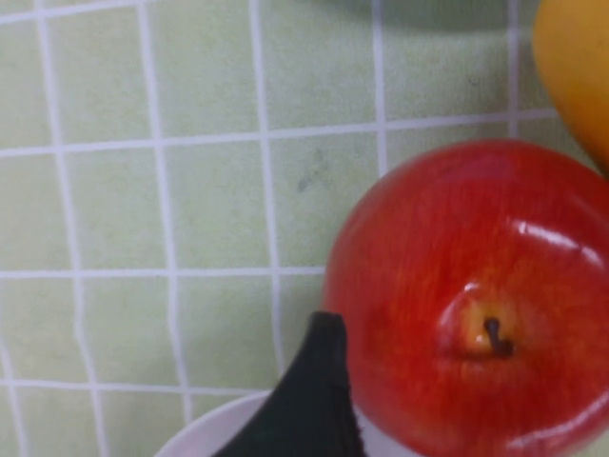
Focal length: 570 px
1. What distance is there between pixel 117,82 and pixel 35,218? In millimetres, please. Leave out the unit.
66
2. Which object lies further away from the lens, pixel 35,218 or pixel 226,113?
pixel 35,218
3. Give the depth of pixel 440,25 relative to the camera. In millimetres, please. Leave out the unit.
176
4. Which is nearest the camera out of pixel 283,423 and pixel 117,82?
pixel 283,423
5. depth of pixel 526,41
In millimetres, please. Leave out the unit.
170
